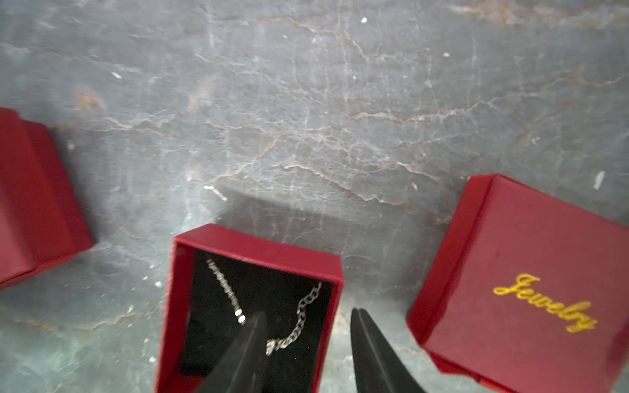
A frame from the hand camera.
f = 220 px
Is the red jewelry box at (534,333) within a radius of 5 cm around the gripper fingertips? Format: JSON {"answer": false}
